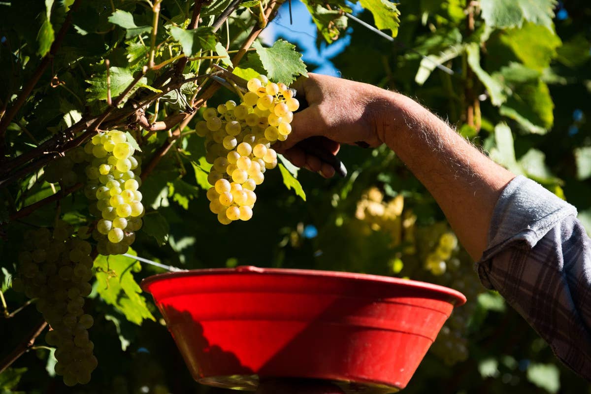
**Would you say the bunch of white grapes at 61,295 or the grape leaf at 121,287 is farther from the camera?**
the grape leaf

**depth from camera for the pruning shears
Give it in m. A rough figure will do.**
1.3 meters

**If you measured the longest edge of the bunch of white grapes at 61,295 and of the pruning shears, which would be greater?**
the pruning shears

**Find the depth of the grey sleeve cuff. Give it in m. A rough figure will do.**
1.2 meters

